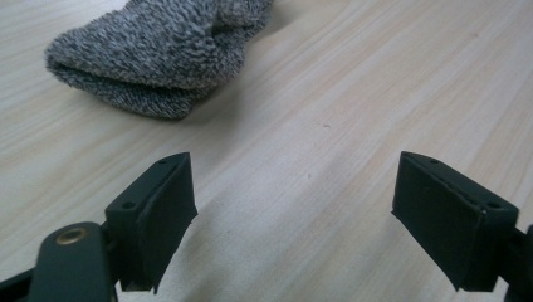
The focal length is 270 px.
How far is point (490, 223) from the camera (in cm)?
6.2
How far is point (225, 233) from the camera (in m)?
0.117
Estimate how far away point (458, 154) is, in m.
0.146
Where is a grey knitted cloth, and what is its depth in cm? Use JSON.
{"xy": [150, 57], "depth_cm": 11.5}
